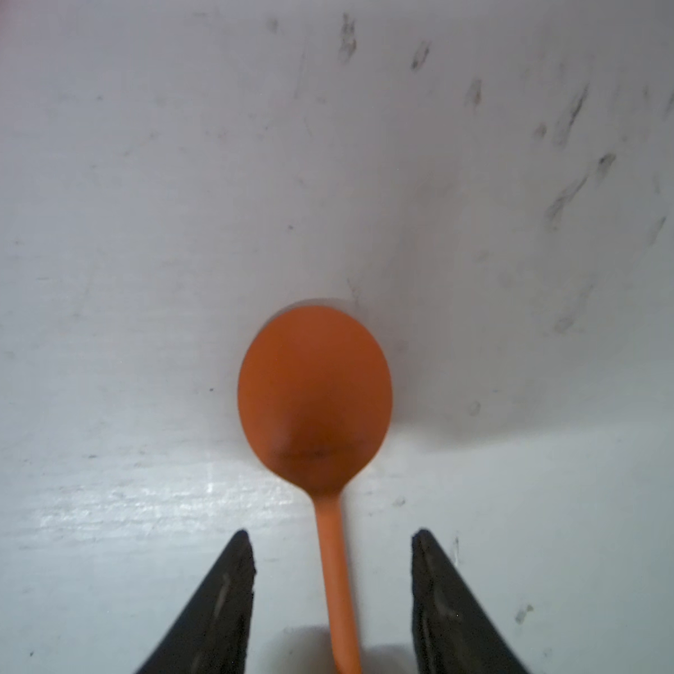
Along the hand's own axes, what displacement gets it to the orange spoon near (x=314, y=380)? left by 3mm, then up by 35mm, then forward by 19mm
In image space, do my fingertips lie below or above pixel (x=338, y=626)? above
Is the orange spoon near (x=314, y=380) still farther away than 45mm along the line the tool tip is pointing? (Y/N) N
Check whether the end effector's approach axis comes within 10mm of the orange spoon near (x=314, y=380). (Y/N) N
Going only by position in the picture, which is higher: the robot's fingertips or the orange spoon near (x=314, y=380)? the orange spoon near (x=314, y=380)
